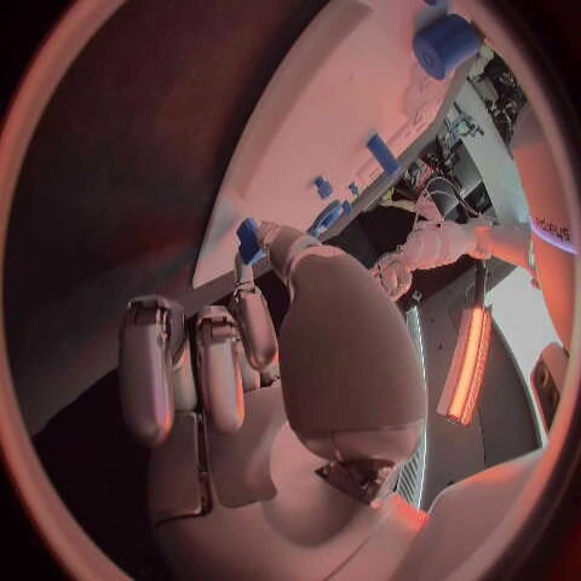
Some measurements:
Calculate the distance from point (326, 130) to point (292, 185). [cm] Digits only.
4.4

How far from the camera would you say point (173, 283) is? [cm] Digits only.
14.0

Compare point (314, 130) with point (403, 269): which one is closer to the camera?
point (314, 130)

